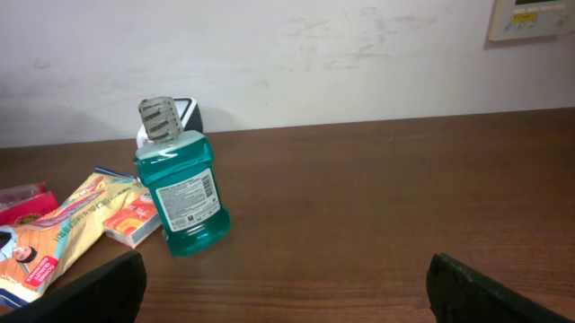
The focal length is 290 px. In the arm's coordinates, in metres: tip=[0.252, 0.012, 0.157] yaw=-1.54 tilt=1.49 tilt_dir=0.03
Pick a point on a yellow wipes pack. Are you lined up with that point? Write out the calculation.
Yellow wipes pack: pixel (42, 245)
Going straight down, the gripper lands: below the picture
Gap right in the picture: about -0.272 m
Gap up in the picture: about 0.157 m
Picture right, in the arm's axes = (cos(yaw), sin(yaw)) = (cos(-1.54), sin(-1.54)) = (0.031, -1.000)
Picture up, in the arm's axes = (-sin(yaw), cos(yaw)) = (1.000, 0.031)
Move = gap right * picture right + gap up * picture up = -0.272 * (0.031, -1.000) + 0.157 * (1.000, 0.031) = (0.149, 0.277) m
Target = tip + move = (0.252, 0.012) + (0.149, 0.277) = (0.401, 0.289) m
Distance to move = sqrt(0.149^2 + 0.277^2) = 0.315 m
Lined up (within 0.02 m)? 0.315 >= 0.02, so no
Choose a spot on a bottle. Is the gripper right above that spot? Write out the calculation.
Bottle: pixel (172, 161)
Going straight down, the gripper lands: below the picture
Gap right in the picture: about -0.114 m
Gap up in the picture: about 0.178 m
Picture right, in the arm's axes = (cos(yaw), sin(yaw)) = (cos(-1.54), sin(-1.54)) = (0.031, -1.000)
Picture up, in the arm's axes = (-sin(yaw), cos(yaw)) = (1.000, 0.031)
Move = gap right * picture right + gap up * picture up = -0.114 * (0.031, -1.000) + 0.178 * (1.000, 0.031) = (0.174, 0.120) m
Target = tip + move = (0.252, 0.012) + (0.174, 0.120) = (0.426, 0.132) m
Distance to move = sqrt(0.174^2 + 0.120^2) = 0.211 m
Lined up (within 0.02 m)? 0.211 >= 0.02, so no
